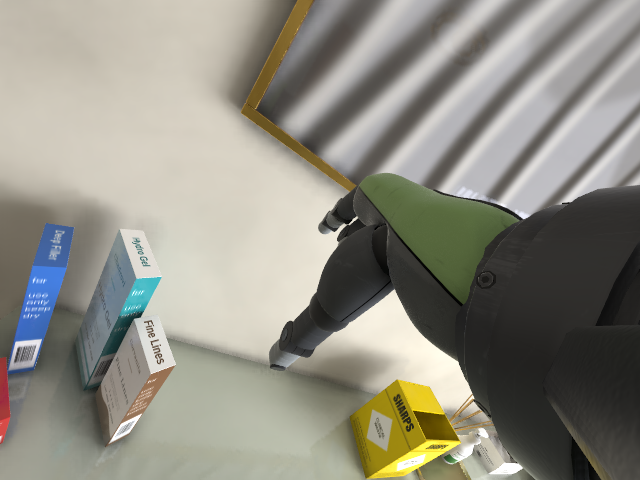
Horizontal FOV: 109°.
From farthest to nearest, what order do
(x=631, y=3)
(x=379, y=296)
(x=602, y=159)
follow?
(x=602, y=159) > (x=631, y=3) > (x=379, y=296)

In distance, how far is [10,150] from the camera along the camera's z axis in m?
0.32

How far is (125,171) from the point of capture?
350 millimetres

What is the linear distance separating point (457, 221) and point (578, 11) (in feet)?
1.72

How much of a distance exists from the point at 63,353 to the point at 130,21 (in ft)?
1.74

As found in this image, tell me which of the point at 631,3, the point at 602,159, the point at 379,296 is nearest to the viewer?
the point at 379,296

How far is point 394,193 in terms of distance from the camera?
0.10 m

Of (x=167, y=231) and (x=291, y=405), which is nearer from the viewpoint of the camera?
(x=167, y=231)

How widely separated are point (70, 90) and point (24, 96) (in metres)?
0.06

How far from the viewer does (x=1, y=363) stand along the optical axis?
308 mm

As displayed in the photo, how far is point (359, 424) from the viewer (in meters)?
0.62

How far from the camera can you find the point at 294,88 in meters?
0.32

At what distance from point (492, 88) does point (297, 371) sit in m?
0.77

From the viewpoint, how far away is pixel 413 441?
506 mm

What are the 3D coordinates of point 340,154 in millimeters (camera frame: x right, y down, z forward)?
(33, -139, 370)

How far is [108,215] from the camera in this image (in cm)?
37.8

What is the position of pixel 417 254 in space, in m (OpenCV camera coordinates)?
(0.029, 0.004, 0.067)

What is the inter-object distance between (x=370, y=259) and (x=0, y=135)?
1.716ft

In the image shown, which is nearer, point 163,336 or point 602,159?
point 163,336

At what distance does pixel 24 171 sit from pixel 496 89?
718 millimetres

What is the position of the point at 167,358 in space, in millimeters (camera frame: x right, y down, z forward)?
(-207, 161, 309)

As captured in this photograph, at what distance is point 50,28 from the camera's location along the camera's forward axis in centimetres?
26.7

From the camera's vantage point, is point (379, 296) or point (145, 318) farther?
point (145, 318)
